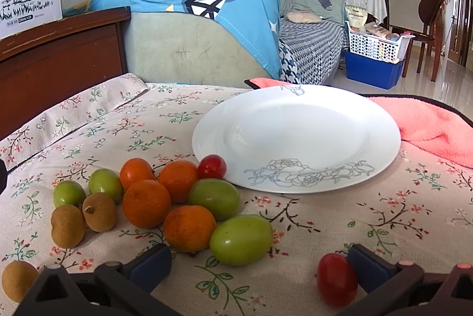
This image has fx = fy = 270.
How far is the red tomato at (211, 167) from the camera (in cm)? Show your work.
Real span ≈ 2.1 cm
Edges: (198, 167), (226, 167)
Apparent span = 226 - 198 = 28 px
Distance = focal length * real span / apparent span = 270 * 2.1 / 28 = 20.2 cm
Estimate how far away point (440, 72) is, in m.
2.367
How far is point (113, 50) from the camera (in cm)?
43.9
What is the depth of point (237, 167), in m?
0.223
